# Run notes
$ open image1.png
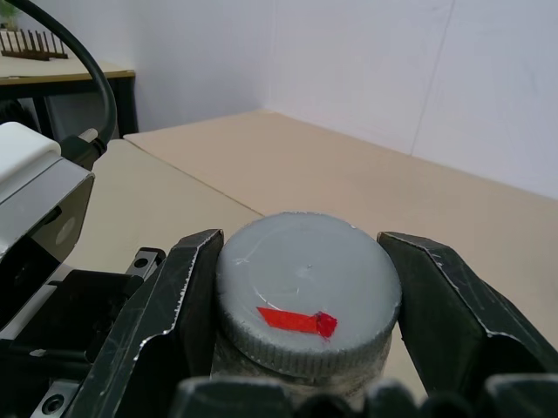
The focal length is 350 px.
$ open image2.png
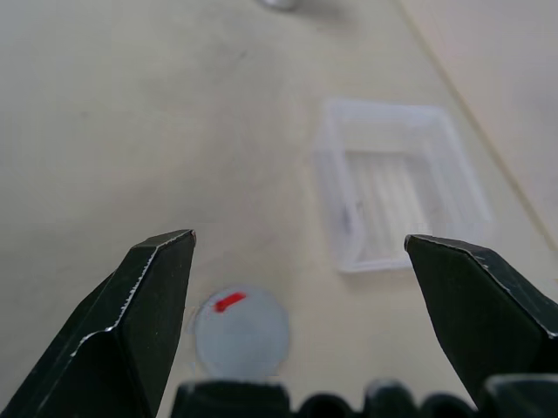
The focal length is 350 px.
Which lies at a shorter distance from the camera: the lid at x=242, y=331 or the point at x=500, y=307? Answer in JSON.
{"answer": "point at x=500, y=307"}

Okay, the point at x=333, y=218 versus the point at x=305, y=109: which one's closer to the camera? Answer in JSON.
{"answer": "point at x=333, y=218"}

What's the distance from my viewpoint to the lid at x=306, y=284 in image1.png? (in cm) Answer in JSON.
{"answer_cm": 7.9}

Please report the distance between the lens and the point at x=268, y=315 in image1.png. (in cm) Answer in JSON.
{"answer_cm": 7.3}

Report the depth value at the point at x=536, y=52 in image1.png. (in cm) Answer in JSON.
{"answer_cm": 50.8}

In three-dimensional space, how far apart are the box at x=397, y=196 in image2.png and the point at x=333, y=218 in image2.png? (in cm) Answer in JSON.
{"answer_cm": 6.4}

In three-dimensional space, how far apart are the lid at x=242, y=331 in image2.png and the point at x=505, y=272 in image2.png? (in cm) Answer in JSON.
{"answer_cm": 13.5}

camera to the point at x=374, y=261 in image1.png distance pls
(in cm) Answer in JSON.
{"answer_cm": 8.6}

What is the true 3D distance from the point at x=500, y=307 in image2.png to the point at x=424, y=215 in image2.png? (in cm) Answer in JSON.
{"answer_cm": 20.4}

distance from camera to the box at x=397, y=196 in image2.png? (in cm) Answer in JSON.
{"answer_cm": 25.7}

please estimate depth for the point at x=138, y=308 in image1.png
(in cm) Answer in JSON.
{"answer_cm": 6.2}

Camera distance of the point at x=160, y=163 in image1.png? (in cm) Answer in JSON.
{"answer_cm": 54.6}

